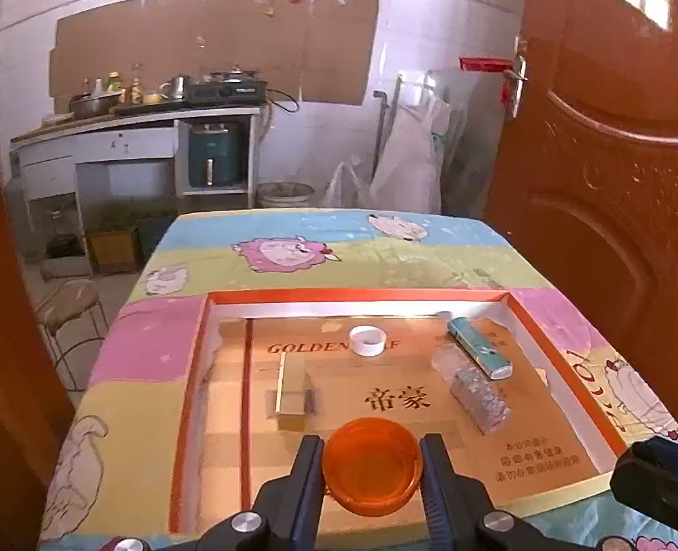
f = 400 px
Is the point at (301, 95) nearer to the camera than the orange cap near (372, 474), or the other way round?
The orange cap near (372, 474)
In three-dimensional space, how far apart are the orange cap near (372, 474) and the worktop near (314, 254)? In meters, please.
0.404 m
Compute the depth of the worktop near (314, 254) in camera coordinates. In meters, please.
0.501 m
Distance of the point at (602, 470) from the lens? In meters, please.
0.220 m
